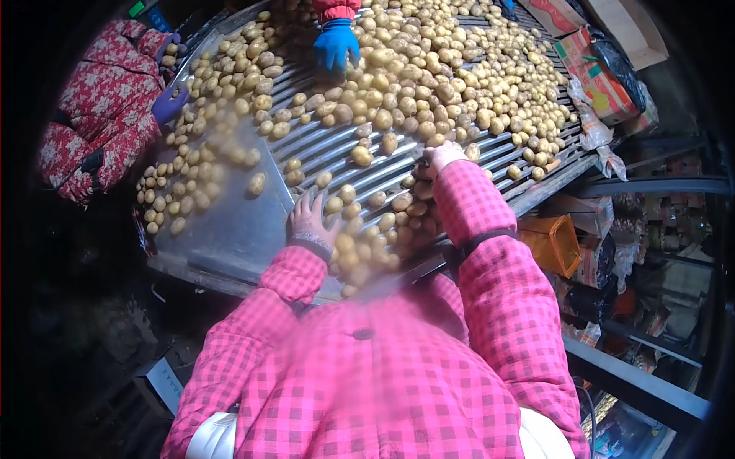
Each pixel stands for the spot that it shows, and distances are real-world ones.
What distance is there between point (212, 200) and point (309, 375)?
1.759ft

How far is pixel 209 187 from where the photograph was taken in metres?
0.456

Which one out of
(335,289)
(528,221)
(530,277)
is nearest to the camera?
(530,277)

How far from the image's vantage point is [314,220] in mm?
430

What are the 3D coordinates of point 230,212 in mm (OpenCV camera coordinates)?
(-361, -101, 470)

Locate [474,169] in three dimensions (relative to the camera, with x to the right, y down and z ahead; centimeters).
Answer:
(15.0, -14.1, 34.9)

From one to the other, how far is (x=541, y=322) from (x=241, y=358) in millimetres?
353

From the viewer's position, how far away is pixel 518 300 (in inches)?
9.20

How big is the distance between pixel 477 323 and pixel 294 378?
20.8 centimetres

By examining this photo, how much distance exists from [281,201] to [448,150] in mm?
370

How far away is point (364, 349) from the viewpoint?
0.624 ft

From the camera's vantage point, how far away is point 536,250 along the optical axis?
1187 mm

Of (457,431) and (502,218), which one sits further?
(502,218)

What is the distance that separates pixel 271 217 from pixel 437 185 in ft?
1.169

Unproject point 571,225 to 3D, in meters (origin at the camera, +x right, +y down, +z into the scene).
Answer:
(0.964, -0.153, 0.911)

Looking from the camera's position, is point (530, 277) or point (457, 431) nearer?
point (457, 431)

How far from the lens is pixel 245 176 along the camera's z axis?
0.463m

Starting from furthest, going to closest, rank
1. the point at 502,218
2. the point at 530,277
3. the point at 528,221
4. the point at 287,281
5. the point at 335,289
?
the point at 528,221 → the point at 335,289 → the point at 287,281 → the point at 502,218 → the point at 530,277

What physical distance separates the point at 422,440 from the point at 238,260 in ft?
1.674

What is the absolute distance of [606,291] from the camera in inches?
43.69

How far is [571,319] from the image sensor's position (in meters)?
1.429

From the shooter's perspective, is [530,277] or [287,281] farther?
[287,281]

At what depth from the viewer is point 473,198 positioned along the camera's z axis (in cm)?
32.6
